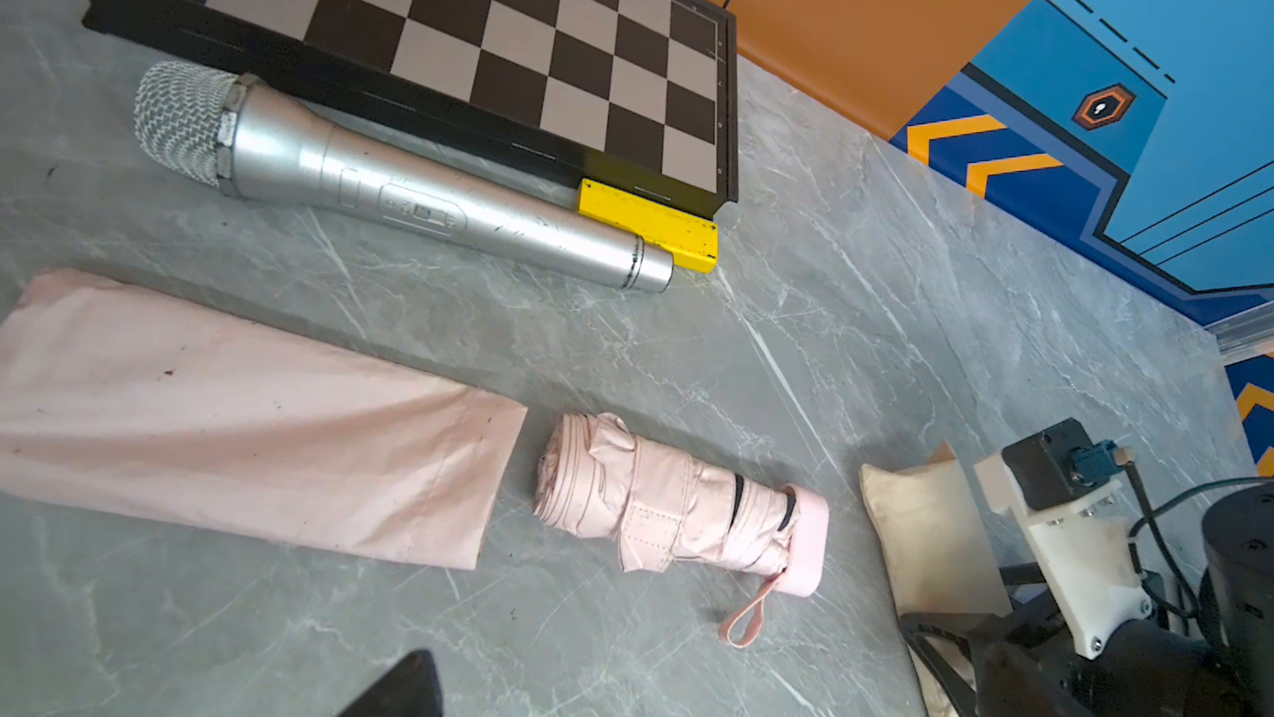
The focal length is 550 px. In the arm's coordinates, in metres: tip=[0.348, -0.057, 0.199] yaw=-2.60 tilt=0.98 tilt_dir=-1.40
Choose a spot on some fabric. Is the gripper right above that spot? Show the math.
Fabric: at (131, 402)
Spot straight below the gripper: (515, 648)
Gap right in the image ≈ -0.147 m
Gap up in the image ≈ 0.077 m
Image right, in the arm's axes = (cos(yaw), sin(yaw)) = (cos(-2.60), sin(-2.60)) = (-0.857, -0.516)
Image up, in the arm's axes = (-sin(yaw), cos(yaw)) = (0.516, -0.857)
Move = gap right × image right + gap up × image up = -0.147 × (-0.857, -0.516) + 0.077 × (0.516, -0.857) = (0.166, 0.010) m
New position = tip + move = (0.348, -0.057) + (0.166, 0.010) = (0.514, -0.047) m
Length of the move = √(0.166² + 0.010²) = 0.166 m
Lined up (within 0.02 m)? 0.166 ≥ 0.02, so no
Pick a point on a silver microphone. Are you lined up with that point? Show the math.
Silver microphone: at (235, 135)
Spot straight below the gripper: (515, 648)
Gap right in the image ≈ -0.141 m
Gap up in the image ≈ 0.178 m
Image right, in the arm's axes = (cos(yaw), sin(yaw)) = (cos(-2.60), sin(-2.60)) = (-0.857, -0.516)
Image up, in the arm's axes = (-sin(yaw), cos(yaw)) = (0.516, -0.857)
Move = gap right × image right + gap up × image up = -0.141 × (-0.857, -0.516) + 0.178 × (0.516, -0.857) = (0.213, -0.080) m
New position = tip + move = (0.348, -0.057) + (0.213, -0.080) = (0.561, -0.137) m
Length of the move = √(0.213² + (-0.080)²) = 0.228 m
Lined up (within 0.02 m)? 0.228 ≥ 0.02, so no
